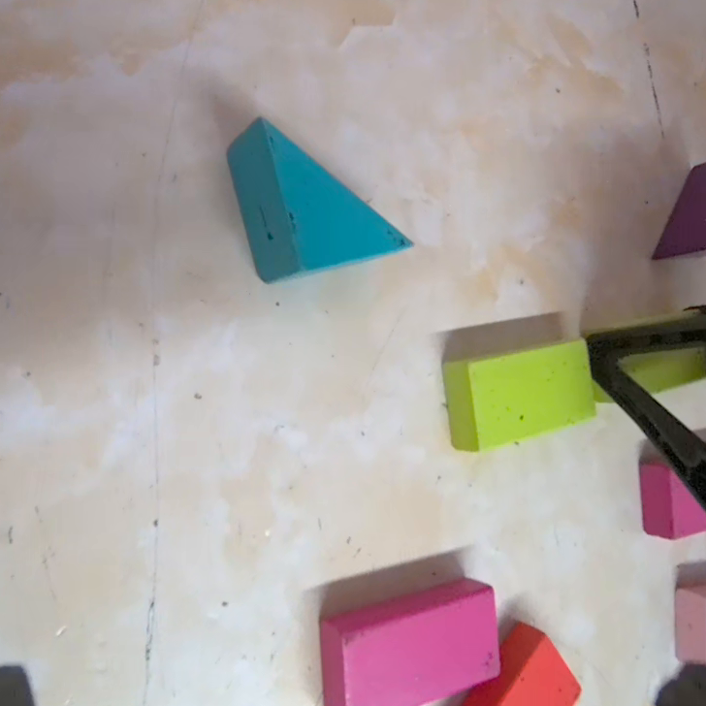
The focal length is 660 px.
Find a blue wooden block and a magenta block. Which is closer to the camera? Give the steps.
Blue wooden block: pixel (313, 229), depth: about 18.1 cm
Magenta block: pixel (410, 649), depth: about 20.5 cm
Compare the depths: 18.1 < 20.5
Closer: blue wooden block
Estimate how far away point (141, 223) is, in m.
0.187
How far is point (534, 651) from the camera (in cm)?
23.1
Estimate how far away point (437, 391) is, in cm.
23.5
